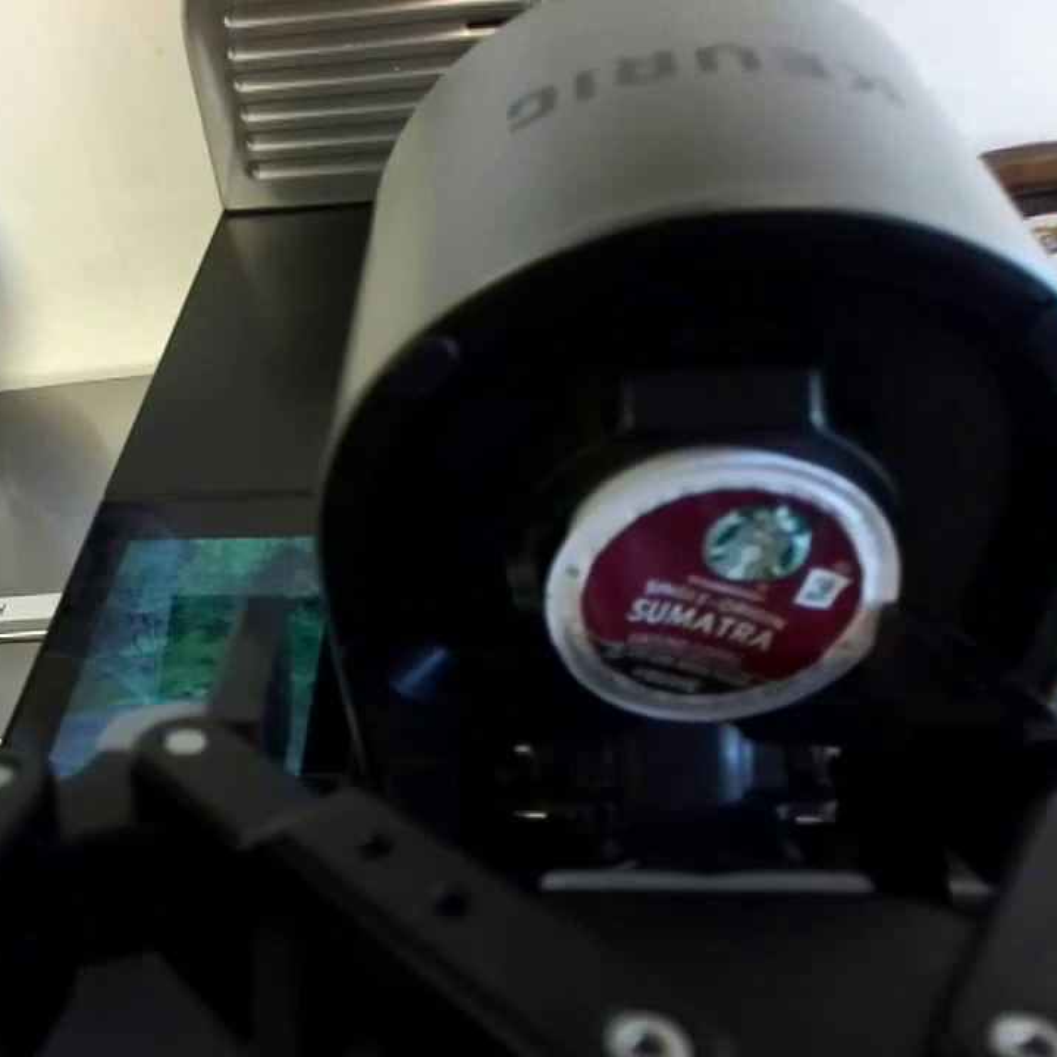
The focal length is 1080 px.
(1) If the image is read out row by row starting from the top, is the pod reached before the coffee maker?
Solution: No.
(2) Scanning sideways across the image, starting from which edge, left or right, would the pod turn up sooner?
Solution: Right.
